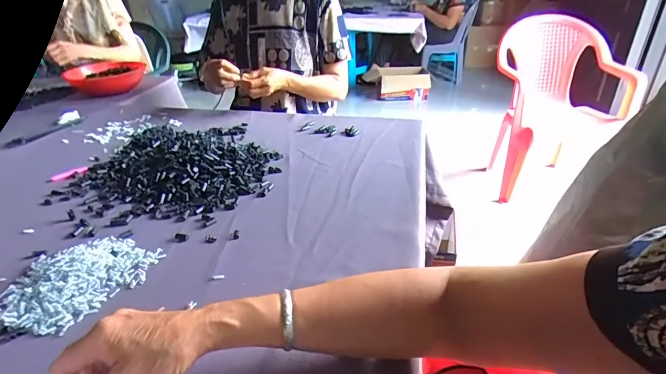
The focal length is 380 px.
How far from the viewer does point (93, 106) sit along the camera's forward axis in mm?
1115

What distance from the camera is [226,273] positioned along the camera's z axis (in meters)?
0.498

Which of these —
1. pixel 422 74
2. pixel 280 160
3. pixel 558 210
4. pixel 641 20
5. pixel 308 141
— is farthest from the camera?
pixel 422 74

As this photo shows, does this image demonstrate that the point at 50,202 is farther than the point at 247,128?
No

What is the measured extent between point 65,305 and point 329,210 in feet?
1.186

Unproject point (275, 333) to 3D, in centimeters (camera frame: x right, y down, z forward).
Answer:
(-5.0, 12.9, 33.4)

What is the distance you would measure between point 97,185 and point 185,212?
0.704ft

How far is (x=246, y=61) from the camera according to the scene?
110.1 cm

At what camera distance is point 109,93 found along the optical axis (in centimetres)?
121.1

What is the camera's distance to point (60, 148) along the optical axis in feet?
2.808

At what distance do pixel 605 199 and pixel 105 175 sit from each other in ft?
3.420

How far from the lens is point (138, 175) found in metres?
0.693

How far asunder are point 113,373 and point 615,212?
96.9 centimetres

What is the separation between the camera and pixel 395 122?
0.950 m

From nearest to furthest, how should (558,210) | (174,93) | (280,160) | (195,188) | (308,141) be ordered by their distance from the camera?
(195,188) → (280,160) → (308,141) → (558,210) → (174,93)

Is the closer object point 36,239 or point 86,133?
point 36,239

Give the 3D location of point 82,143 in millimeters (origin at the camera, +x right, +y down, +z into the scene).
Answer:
(-578, -101, 880)

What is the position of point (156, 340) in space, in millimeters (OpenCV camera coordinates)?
(-143, 124, 307)

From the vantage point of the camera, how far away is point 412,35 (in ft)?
8.637

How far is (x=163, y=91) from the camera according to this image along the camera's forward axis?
1336 mm

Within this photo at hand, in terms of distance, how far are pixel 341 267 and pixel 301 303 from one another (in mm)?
165

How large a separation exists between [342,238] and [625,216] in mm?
694

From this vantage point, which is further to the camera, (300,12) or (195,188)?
(300,12)
